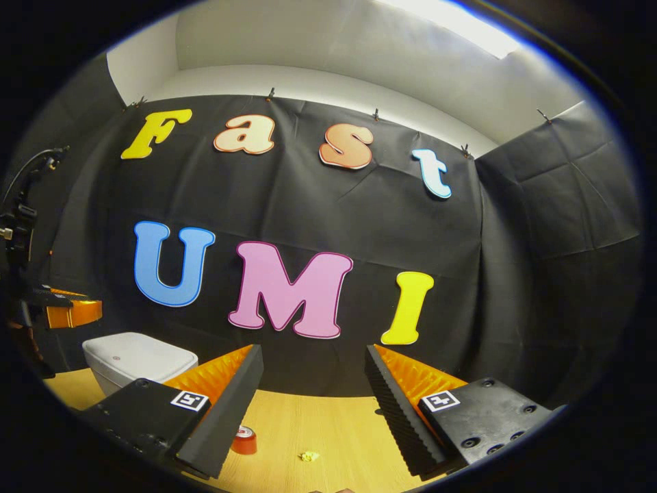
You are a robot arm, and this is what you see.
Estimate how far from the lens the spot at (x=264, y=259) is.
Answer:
0.672 metres
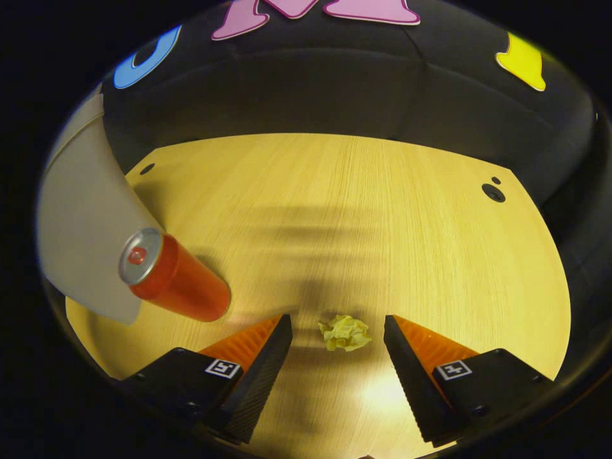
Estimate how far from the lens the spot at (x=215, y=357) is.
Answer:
0.082 metres
